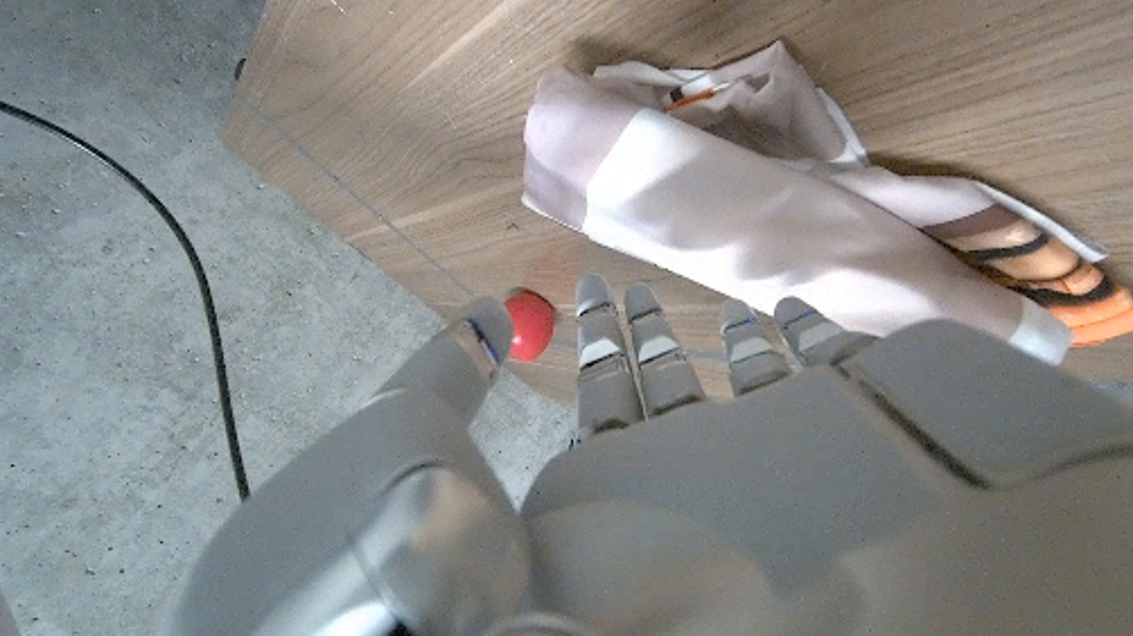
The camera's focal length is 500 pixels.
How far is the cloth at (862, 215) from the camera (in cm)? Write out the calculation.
True size ~ 32.5 cm
Opposite edges: (543, 81), (1131, 328)
Size in pixels = sqrt((1131 - 543)**2 + (328 - 81)**2) = 638 px
Distance from the camera = focal length * true size / size in pixels = 500 * 32.5 / 638 = 25.5 cm
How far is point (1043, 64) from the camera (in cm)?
19.6
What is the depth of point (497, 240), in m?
0.576
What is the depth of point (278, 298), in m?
0.854
